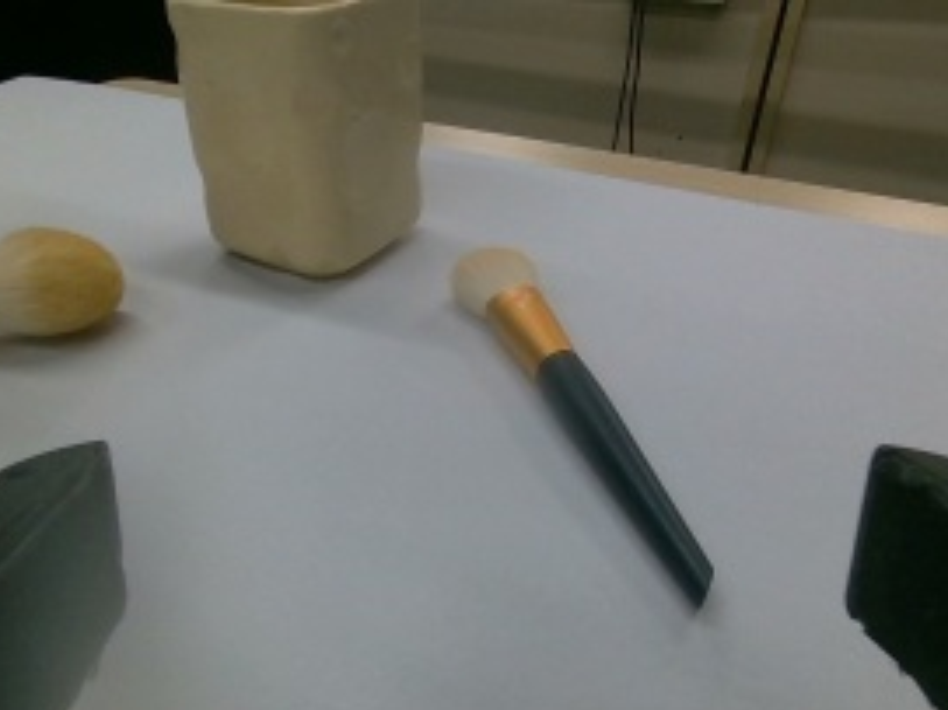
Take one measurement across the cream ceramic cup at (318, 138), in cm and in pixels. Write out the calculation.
Actual span ~ 9.4 cm
Opposite edges: (194, 138), (418, 138)
Span in pixels = 418 - 194 = 224 px
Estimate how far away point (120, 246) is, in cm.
36.7
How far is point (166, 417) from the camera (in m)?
0.260
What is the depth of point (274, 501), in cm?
22.6
